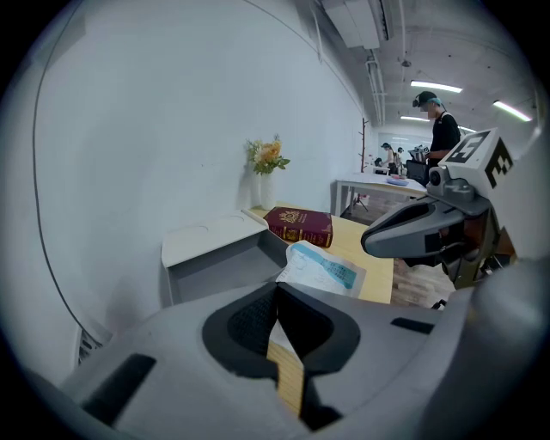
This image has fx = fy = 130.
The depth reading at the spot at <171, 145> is 32.2cm.
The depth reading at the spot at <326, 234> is 33.1cm.
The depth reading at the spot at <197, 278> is 23.9cm.
